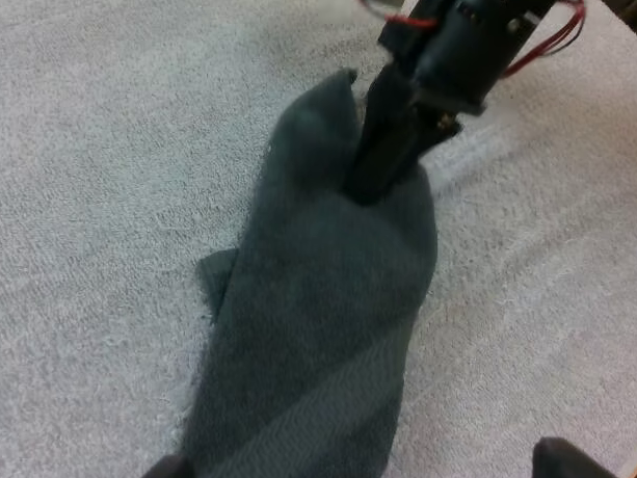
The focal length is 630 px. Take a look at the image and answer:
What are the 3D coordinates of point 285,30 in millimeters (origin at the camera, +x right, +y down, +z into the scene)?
(-24, -150, 460)

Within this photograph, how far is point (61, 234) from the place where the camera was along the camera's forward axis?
348mm

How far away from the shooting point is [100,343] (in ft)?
1.075

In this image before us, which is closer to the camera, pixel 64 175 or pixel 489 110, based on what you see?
pixel 64 175

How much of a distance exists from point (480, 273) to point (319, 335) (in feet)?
0.409

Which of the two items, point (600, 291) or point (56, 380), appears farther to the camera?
point (600, 291)

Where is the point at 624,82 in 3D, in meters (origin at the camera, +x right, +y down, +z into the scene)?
(0.262, -0.134, 0.545)

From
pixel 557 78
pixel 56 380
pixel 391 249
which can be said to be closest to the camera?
pixel 56 380

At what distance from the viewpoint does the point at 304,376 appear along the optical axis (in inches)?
13.51

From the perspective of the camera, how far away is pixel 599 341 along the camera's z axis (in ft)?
1.363

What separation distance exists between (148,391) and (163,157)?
0.465ft

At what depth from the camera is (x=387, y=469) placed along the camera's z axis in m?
0.339

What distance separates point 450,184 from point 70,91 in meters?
0.252

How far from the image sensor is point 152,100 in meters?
0.402

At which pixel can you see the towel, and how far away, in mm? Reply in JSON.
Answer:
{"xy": [318, 322], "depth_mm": 358}

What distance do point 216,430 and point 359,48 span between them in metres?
0.295

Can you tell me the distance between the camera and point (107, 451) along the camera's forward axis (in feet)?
1.004

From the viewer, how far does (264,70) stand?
0.439 meters
